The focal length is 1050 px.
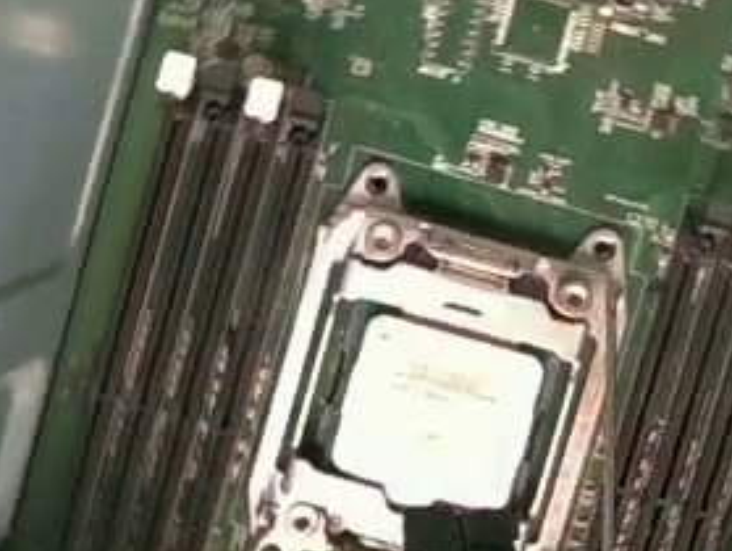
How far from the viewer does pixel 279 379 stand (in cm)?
25.5

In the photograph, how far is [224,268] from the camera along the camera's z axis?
247 millimetres

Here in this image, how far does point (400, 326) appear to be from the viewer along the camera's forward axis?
244 millimetres

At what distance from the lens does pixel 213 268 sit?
0.812 feet

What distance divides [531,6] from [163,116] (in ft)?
0.298

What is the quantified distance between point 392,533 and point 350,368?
40 millimetres

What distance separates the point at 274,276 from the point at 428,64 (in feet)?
0.205

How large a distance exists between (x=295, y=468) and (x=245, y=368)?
2.6 cm

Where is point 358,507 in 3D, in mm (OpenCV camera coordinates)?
(-2, 54, 252)

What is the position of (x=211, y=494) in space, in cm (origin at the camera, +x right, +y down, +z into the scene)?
(-3.7, 5.1, 25.6)

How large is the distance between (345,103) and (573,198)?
0.192ft

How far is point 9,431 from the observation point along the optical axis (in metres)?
0.256

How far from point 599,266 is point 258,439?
9.2 centimetres

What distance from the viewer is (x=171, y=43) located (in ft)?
0.806

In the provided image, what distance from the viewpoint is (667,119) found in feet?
0.791

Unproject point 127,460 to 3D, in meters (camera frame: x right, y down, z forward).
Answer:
(-0.057, 0.044, 0.258)

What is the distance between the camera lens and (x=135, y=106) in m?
0.248

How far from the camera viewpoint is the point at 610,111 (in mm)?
242
